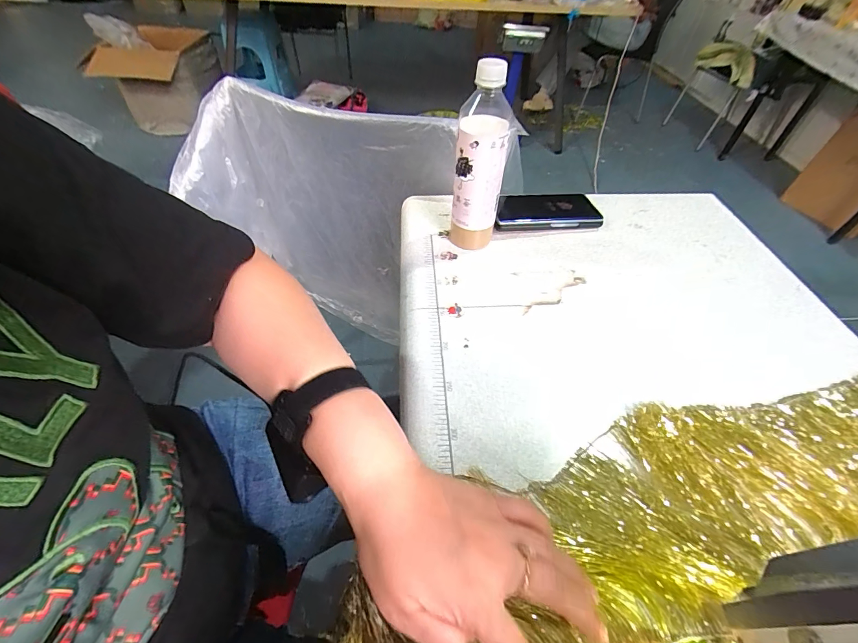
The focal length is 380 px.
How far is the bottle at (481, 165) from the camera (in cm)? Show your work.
Edge pixels: (491, 57), (474, 250)
Physical span: about 23.6 cm
Span in pixels = sqrt((491 - 474)^2 + (250 - 57)^2) = 194 px
Distance = focal length * physical span / span in pixels = 380 * 23.6 / 194 = 46.2 cm
